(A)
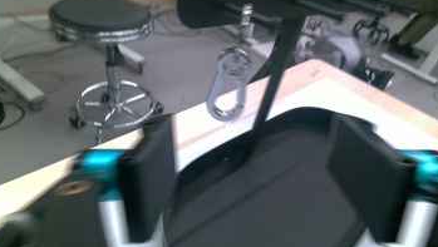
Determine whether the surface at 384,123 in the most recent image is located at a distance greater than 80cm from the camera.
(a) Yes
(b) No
b
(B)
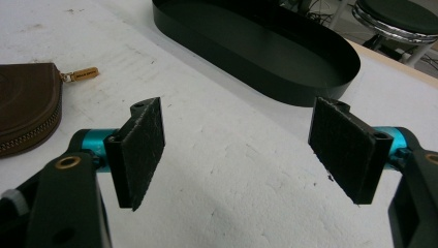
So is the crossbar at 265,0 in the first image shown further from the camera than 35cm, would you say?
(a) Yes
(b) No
b
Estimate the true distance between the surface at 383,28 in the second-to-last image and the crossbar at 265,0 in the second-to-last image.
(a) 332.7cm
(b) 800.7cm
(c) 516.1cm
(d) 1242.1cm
a
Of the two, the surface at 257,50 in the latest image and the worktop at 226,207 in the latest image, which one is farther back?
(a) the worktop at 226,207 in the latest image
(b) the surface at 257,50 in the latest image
b
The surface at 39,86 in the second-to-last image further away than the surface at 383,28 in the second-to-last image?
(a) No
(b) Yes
a
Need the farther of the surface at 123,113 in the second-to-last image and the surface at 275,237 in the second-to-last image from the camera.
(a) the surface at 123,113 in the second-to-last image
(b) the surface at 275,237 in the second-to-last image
a
